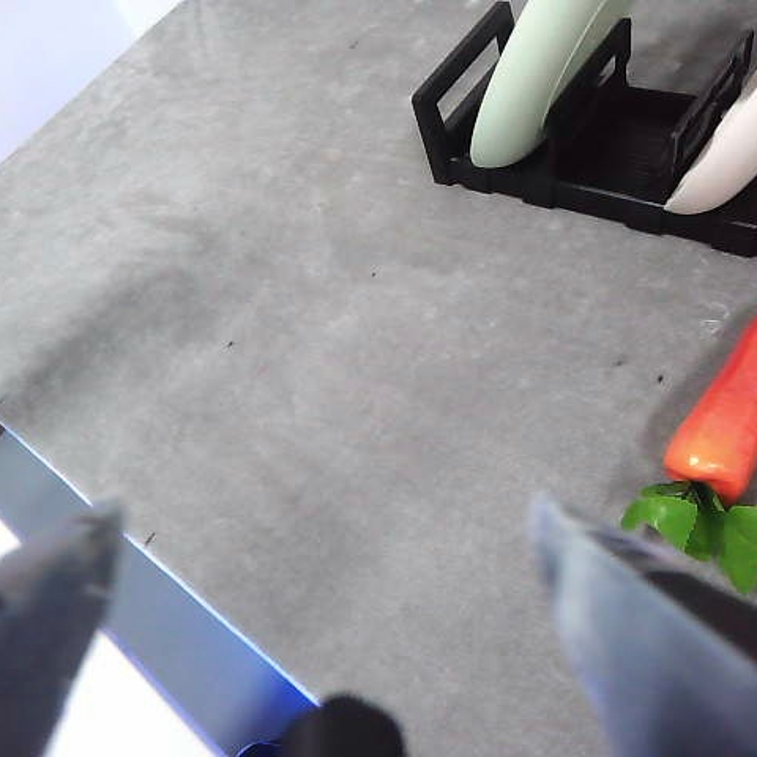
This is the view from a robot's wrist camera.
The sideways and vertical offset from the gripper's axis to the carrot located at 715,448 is 7.2in right and 3.2in down.
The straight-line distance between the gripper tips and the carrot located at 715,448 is 10.8in.
